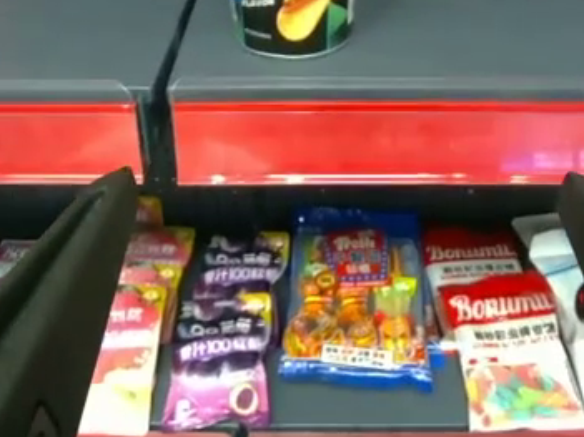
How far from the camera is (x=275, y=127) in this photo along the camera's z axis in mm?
255

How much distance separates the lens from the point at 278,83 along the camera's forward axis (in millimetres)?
257

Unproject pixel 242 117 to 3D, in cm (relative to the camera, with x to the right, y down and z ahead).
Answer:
(-2.3, -4.7, 25.4)

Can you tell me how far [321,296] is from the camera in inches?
24.26

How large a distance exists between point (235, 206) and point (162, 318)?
0.18 m

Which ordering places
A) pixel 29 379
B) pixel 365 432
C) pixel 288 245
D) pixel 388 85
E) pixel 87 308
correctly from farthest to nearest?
pixel 288 245 > pixel 365 432 > pixel 388 85 > pixel 87 308 > pixel 29 379

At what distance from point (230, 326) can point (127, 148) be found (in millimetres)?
383

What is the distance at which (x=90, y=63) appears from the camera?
0.910 ft

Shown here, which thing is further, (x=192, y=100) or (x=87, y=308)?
(x=192, y=100)

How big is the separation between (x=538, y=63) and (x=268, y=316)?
43.0 cm

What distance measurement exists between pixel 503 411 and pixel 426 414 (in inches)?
3.07

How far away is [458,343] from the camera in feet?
1.92

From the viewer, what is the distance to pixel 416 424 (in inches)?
21.62

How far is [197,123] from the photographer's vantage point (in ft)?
0.84

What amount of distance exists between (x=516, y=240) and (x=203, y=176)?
1.765 ft

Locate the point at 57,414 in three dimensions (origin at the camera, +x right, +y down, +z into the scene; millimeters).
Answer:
(-39, 32, 91)

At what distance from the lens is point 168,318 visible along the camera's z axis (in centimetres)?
62.4

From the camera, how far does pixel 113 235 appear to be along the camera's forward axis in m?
0.12

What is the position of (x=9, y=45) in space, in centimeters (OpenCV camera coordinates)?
(-15.2, -9.3, 29.6)

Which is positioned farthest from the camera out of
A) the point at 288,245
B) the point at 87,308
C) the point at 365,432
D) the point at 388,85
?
the point at 288,245

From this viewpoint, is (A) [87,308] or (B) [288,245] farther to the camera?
(B) [288,245]

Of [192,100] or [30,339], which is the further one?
[192,100]

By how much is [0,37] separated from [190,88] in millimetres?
127
